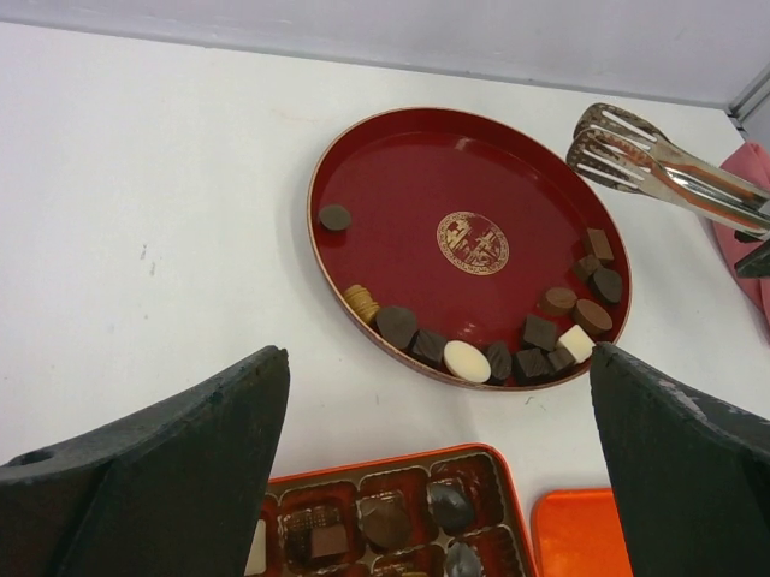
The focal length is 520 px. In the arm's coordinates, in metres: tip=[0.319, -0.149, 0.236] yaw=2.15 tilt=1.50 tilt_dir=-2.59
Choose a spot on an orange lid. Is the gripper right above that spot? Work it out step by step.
Orange lid: at (576, 522)
Where the gripper would land: (340, 501)
Error right in the image ≈ 0.174 m
Error up in the image ≈ 0.005 m (measured parallel to the ground, though from here the point appears below the landing spot)
Image right, in the arm's axes = (cos(yaw), sin(yaw)) = (cos(2.15), sin(2.15)) = (-0.547, 0.837)
Image up, in the arm's axes = (-sin(yaw), cos(yaw)) = (-0.837, -0.547)
Move = error right × image right + error up × image up = 0.174 × (-0.547, 0.837) + 0.005 × (-0.837, -0.547) = (-0.099, 0.143) m
Goal = tip + move = (0.319, -0.149) + (-0.099, 0.143) = (0.220, -0.006) m
Length of the move = √((-0.099)² + 0.143²) = 0.174 m
Lined up (within 0.02 m)? 0.174 ≥ 0.02, so no
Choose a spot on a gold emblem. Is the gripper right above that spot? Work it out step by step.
Gold emblem: at (469, 237)
Where the gripper would land: (340, 501)
Error right in the image ≈ 0.097 m
Error up in the image ≈ 0.242 m
Image right, in the arm's axes = (cos(yaw), sin(yaw)) = (cos(2.15), sin(2.15)) = (-0.547, 0.837)
Image up, in the arm's axes = (-sin(yaw), cos(yaw)) = (-0.837, -0.547)
Move = error right × image right + error up × image up = 0.097 × (-0.547, 0.837) + 0.242 × (-0.837, -0.547) = (-0.256, -0.051) m
Goal = tip + move = (0.319, -0.149) + (-0.256, -0.051) = (0.063, -0.200) m
Length of the move = √((-0.256)² + (-0.051)²) = 0.261 m
Lined up (within 0.02 m)? 0.261 ≥ 0.02, so no
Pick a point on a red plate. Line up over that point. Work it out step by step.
Red plate: at (438, 177)
Where the gripper would land: (340, 501)
Error right in the image ≈ 0.066 m
Error up in the image ≈ 0.308 m
Image right, in the arm's axes = (cos(yaw), sin(yaw)) = (cos(2.15), sin(2.15)) = (-0.547, 0.837)
Image up, in the arm's axes = (-sin(yaw), cos(yaw)) = (-0.837, -0.547)
Move = error right × image right + error up × image up = 0.066 × (-0.547, 0.837) + 0.308 × (-0.837, -0.547) = (-0.294, -0.113) m
Goal = tip + move = (0.319, -0.149) + (-0.294, -0.113) = (0.025, -0.262) m
Length of the move = √((-0.294)² + (-0.113)²) = 0.315 m
Lined up before moving (within 0.02 m)? 0.315 ≥ 0.02, so no
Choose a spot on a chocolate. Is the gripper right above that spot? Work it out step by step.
Chocolate: at (396, 321)
Where the gripper would land: (340, 501)
Error right in the image ≈ 0.030 m
Error up in the image ≈ 0.132 m
Image right, in the arm's axes = (cos(yaw), sin(yaw)) = (cos(2.15), sin(2.15)) = (-0.547, 0.837)
Image up, in the arm's axes = (-sin(yaw), cos(yaw)) = (-0.837, -0.547)
Move = error right × image right + error up × image up = 0.030 × (-0.547, 0.837) + 0.132 × (-0.837, -0.547) = (-0.127, -0.047) m
Goal = tip + move = (0.319, -0.149) + (-0.127, -0.047) = (0.192, -0.196) m
Length of the move = √((-0.127)² + (-0.047)²) = 0.135 m
Lined up (within 0.02 m)? 0.135 ≥ 0.02, so no
